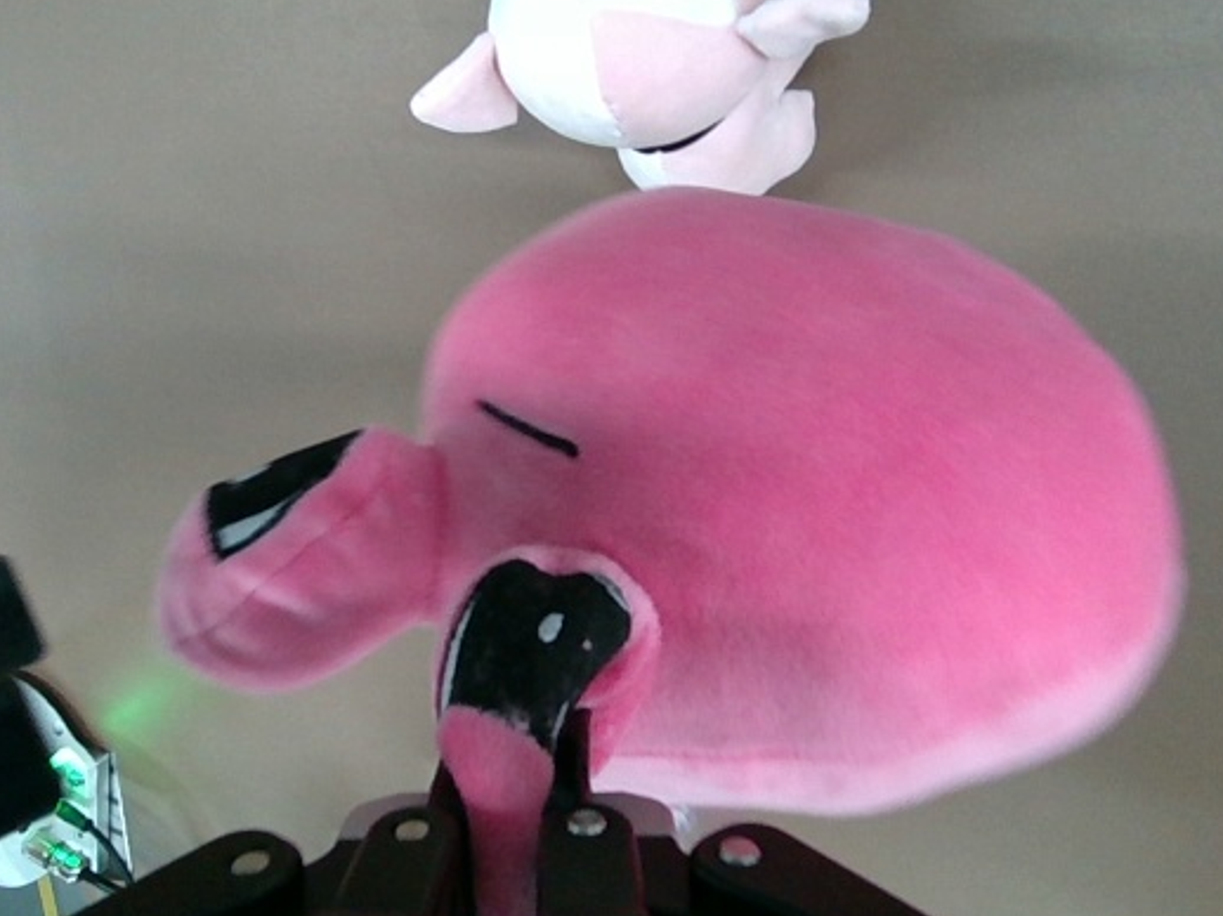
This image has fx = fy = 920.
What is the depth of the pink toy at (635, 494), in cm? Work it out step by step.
True span ≈ 14.0 cm
Edges: (473, 287), (882, 809)
Span in the image = √((882 - 473)² + (809 - 287)²) = 663 px
Distance from the camera = focal length · true span / span in the image = 920 · 14.0 / 663 = 19.4 cm
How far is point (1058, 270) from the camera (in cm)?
42.4
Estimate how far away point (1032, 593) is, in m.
0.181
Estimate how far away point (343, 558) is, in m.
0.168
